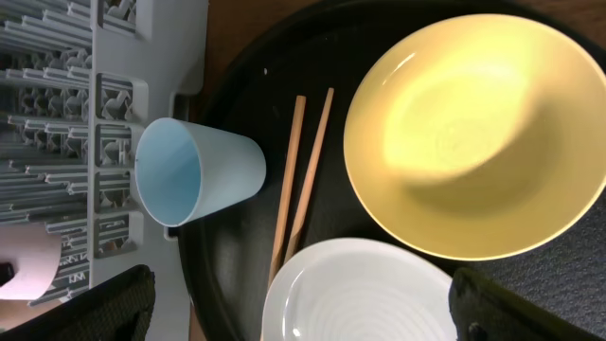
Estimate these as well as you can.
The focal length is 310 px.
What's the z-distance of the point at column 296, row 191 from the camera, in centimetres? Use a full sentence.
Relative to the camera, the point at column 296, row 191 sits at a depth of 26.1 cm.

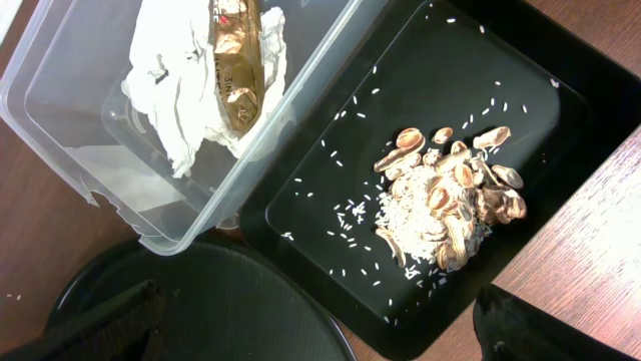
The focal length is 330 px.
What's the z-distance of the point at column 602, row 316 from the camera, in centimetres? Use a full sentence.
Relative to the camera, the point at column 602, row 316 sits at a depth of 26.3 cm.

